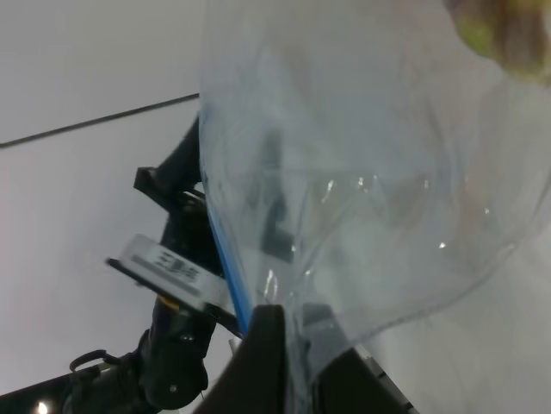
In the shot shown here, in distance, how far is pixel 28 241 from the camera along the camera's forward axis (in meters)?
0.559

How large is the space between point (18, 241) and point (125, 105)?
187 mm

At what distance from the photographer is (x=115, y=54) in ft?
1.624

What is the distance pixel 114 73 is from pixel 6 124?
0.115 meters

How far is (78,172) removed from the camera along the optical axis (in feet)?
1.762

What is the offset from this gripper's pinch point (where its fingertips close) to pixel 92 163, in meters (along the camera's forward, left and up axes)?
(0.416, 0.190, 0.075)

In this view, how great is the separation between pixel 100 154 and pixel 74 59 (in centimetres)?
9.5

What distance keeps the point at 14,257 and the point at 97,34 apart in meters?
0.254

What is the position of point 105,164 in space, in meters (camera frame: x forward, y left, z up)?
(0.539, 0.176, 0.044)

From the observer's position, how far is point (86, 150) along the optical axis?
52.9cm

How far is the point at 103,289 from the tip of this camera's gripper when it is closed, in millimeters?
527

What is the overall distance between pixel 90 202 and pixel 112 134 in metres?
0.079

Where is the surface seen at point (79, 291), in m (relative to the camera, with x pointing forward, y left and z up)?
(0.599, 0.224, -0.094)

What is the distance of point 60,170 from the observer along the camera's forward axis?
1.749 ft

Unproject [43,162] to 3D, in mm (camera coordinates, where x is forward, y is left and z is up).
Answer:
(526, 233, 45)

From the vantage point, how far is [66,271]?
584mm

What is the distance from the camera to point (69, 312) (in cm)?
60.9

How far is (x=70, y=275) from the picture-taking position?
0.587 m

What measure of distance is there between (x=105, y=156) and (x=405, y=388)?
1.252ft

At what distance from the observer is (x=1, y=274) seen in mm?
570

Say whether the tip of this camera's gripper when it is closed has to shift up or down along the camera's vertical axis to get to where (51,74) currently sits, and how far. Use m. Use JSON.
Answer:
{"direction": "up", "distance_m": 0.154}
